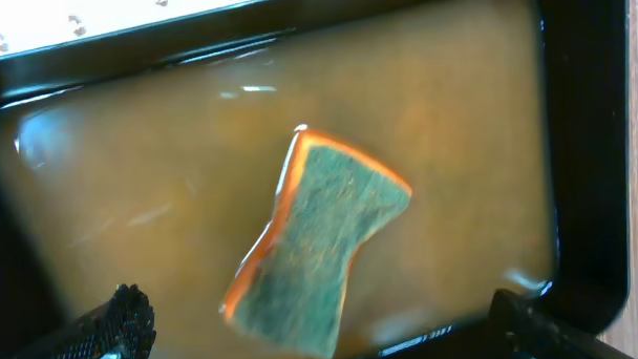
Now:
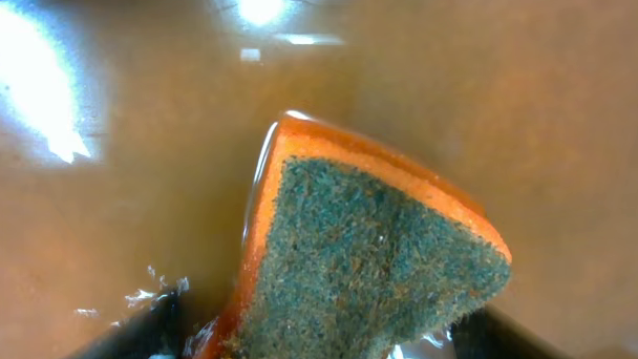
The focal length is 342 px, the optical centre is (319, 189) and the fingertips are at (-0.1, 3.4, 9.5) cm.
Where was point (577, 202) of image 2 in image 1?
[450, 175]
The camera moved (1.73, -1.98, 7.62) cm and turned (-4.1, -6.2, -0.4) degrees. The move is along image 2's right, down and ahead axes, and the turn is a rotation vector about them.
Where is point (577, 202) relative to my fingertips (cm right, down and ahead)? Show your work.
Same point in image 1: (450, 175)
Lens distortion: small
Without the rotation = (450, 175) rotated by (4.1, 6.2, 0.4) degrees = (496, 150)
Shift in x = 496 - 577 = -81 px
Pixels from centre = 496 - 319 = 177 px
Depth = (focal length × move right - pixels from centre × move ahead) / shift = (342 × 1.73 - 177 × 7.62) / (-81) = (591.66 - 1348.74) / (-81) = -757.08 / (-81) = 9.3 cm
Right of the camera = (x - centre x) × depth / focal length = (577 - 319) × 9.3 / 342 = 7.0 cm
Down from the camera = (y - centre y) × depth / focal length = (202 - 189) × 9.3 / 342 = 0.4 cm
From the fingertips = (right, down, depth) - fingertips = (7.0, 0.4, 9.3) - (-0.1, 3.4, 9.5) = (7.1, -3.0, -0.2) cm
Would closing now pinch that exact spot? no
